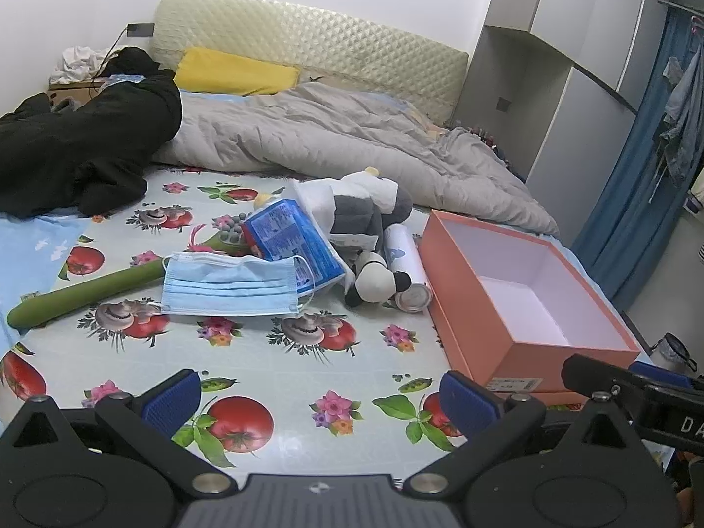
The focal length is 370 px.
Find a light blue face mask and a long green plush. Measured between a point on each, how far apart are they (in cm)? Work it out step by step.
Light blue face mask: pixel (205, 284), depth ≈ 48.2 cm
Long green plush: pixel (41, 308), depth ≈ 37.4 cm
Difference in the image plane ≈ 20.7 cm
Depth difference = 48.2 - 37.4 = 10.8 cm
Straight-line distance = sqrt(difference in the image plane^2 + depth difference^2) = sqrt(20.7^2 + 10.8^2) = 23.3 cm
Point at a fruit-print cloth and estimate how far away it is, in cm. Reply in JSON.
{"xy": [331, 391], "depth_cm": 43.1}
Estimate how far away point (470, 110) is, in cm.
207.0
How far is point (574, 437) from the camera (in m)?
0.064
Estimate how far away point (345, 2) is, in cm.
166.2
